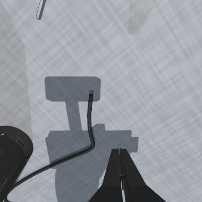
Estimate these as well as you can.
Less than 400 mm between the lens and the surface at 71,71? Answer: yep
In the actual world, the surface at 71,71 is how far from the surface at 0,173? Answer: 125 mm
What's the camera's distance to the surface at 62,146? Answer: 217 mm
the surface at 140,118 further than 100 mm from cam Answer: yep
Estimate, in the real 3D scene, the distance from the surface at 97,182 to the surface at 62,146. Answer: 83 mm
Looking at this photo, what's the depth of the surface at 0,173? Answer: 155 mm
